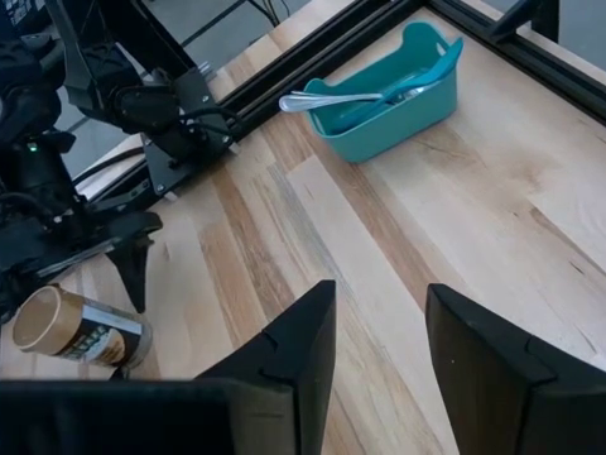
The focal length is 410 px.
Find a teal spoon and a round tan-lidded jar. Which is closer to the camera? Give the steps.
Teal spoon: pixel (390, 95), depth ≈ 43.5 cm
Round tan-lidded jar: pixel (71, 327), depth ≈ 37.0 cm
Compare the depths: 37.0 < 43.5
Closer: round tan-lidded jar
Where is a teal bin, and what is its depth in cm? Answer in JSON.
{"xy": [410, 115], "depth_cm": 40.9}
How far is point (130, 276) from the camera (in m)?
0.423
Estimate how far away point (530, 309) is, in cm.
31.7
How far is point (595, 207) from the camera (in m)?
0.332
